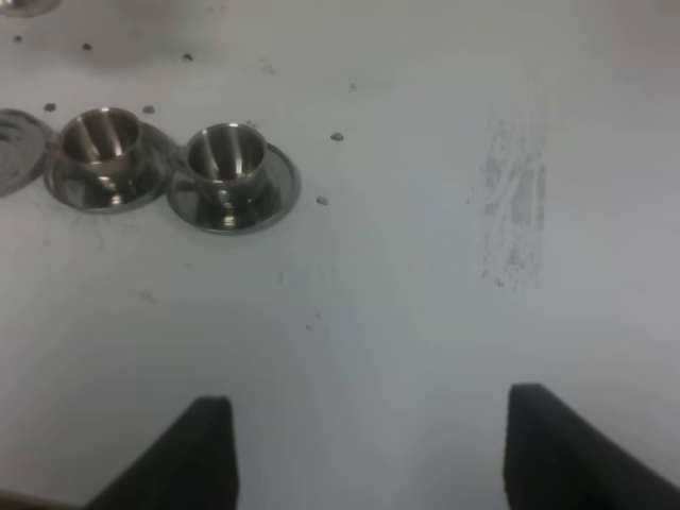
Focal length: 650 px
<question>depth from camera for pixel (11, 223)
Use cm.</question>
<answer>46.0</answer>
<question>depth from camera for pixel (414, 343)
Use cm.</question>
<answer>40.4</answer>
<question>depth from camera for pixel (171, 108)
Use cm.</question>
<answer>53.7</answer>
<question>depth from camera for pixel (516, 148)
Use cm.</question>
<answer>51.2</answer>
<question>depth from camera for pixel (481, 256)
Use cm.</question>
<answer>44.6</answer>
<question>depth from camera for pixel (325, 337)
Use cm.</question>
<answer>40.7</answer>
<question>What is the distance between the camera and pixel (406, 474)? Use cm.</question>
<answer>35.5</answer>
